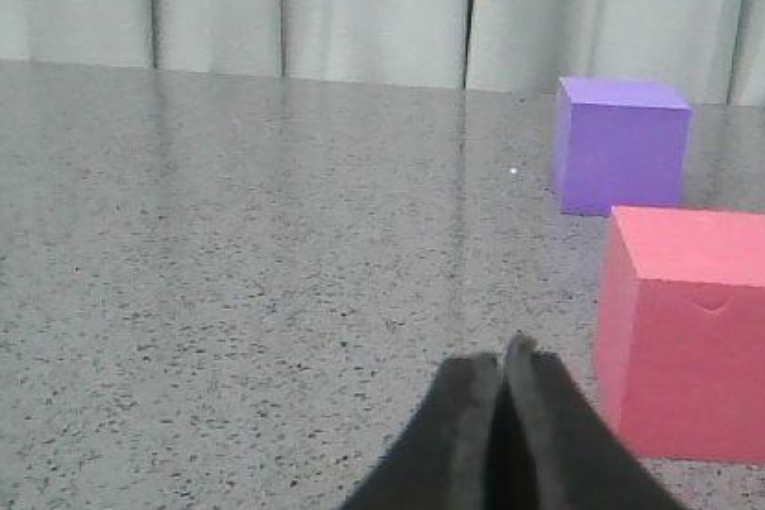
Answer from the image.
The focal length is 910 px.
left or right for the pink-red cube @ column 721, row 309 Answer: My answer: right.
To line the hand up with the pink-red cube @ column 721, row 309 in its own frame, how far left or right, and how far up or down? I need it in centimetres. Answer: You'd move 6.7 centimetres right and 4.8 centimetres down.
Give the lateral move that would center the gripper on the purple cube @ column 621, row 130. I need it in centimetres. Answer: Roughly 6.8 centimetres right.
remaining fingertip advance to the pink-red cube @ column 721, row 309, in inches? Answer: 5.5 inches forward.
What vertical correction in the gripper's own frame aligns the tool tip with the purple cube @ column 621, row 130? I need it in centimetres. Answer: Shift 5.2 centimetres down.
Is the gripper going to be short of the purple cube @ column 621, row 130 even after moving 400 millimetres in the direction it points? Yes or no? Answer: No.
